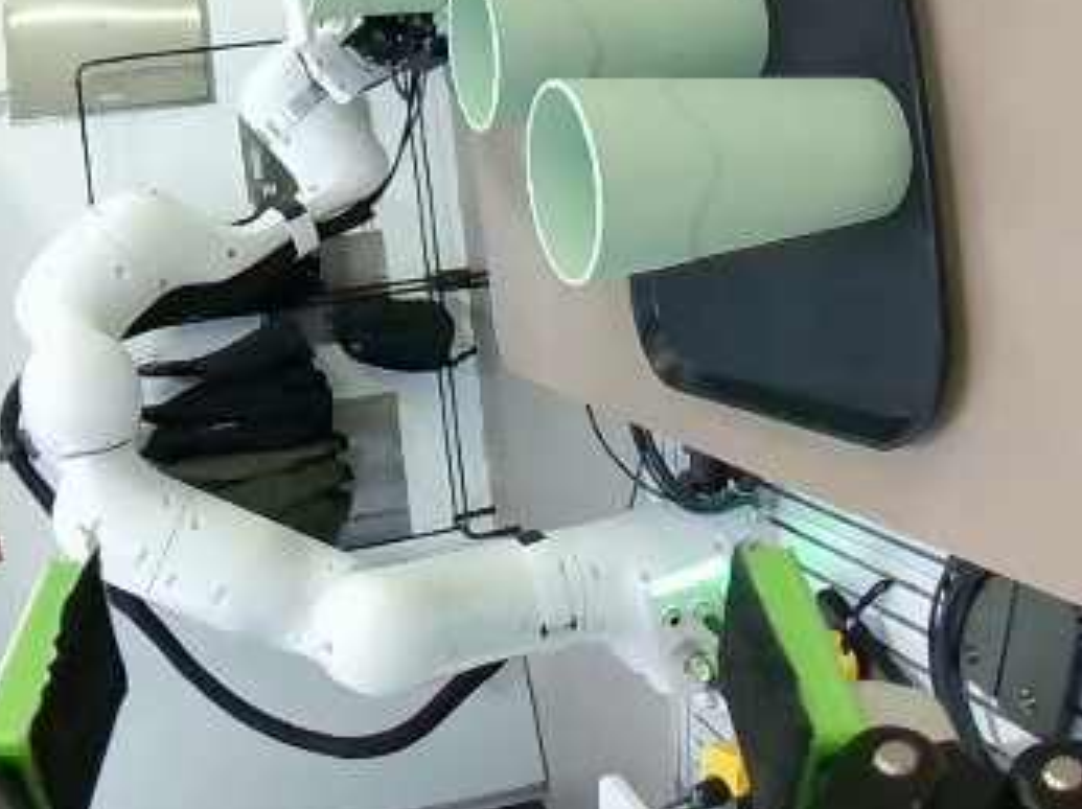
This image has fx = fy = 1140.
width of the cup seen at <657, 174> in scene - 7 centimetres
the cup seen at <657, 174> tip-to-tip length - 17 centimetres
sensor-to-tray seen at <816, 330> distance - 57 centimetres
